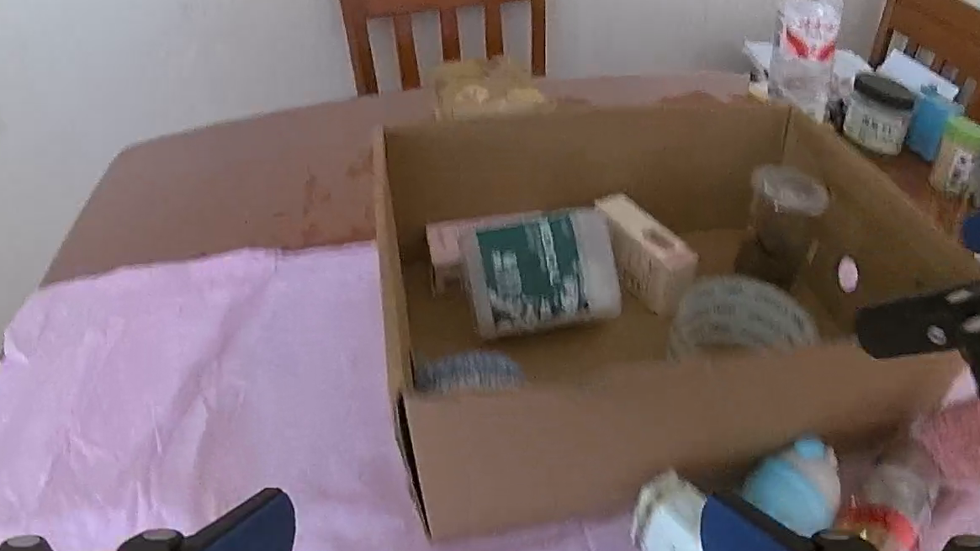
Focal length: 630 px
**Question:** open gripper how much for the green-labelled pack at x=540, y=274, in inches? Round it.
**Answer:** 3

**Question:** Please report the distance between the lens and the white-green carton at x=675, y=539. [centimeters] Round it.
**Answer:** 23

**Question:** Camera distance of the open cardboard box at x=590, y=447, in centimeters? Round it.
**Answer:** 23

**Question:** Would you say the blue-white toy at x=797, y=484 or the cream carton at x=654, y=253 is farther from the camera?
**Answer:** cream carton

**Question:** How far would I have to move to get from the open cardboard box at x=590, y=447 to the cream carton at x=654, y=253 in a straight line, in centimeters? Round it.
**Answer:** 17

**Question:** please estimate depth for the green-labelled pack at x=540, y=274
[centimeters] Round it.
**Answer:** 34

